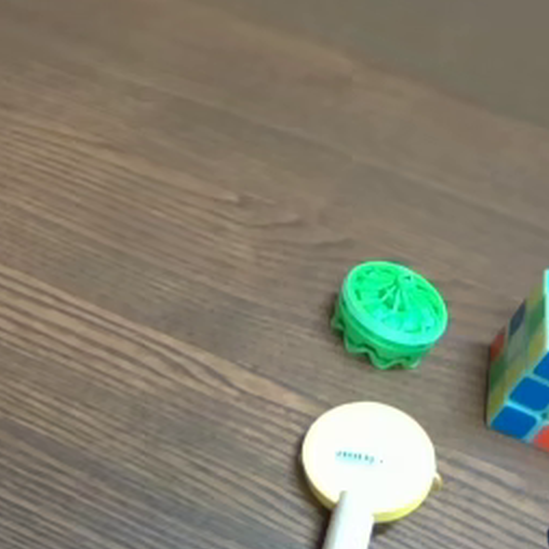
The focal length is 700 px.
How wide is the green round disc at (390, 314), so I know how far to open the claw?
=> 4.9 cm.
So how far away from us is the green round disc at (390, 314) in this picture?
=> 32.9 cm.
